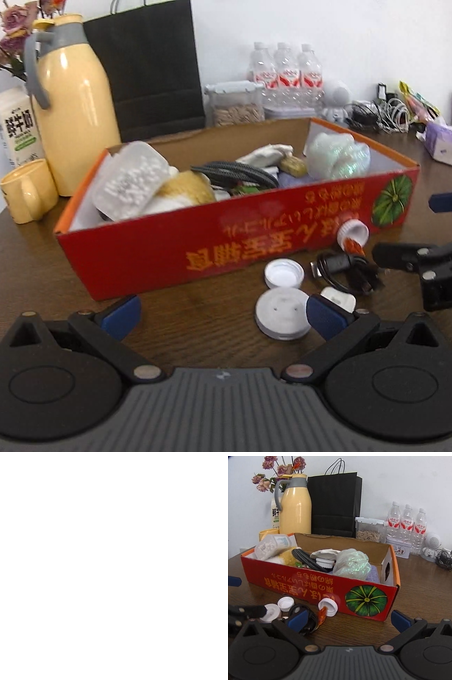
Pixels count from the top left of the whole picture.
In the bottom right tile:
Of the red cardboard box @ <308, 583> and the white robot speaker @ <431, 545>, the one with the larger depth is the white robot speaker.
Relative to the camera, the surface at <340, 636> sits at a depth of 0.159 m.
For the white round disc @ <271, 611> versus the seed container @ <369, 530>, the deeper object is the seed container.
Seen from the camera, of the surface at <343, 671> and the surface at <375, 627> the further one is the surface at <375, 627>.
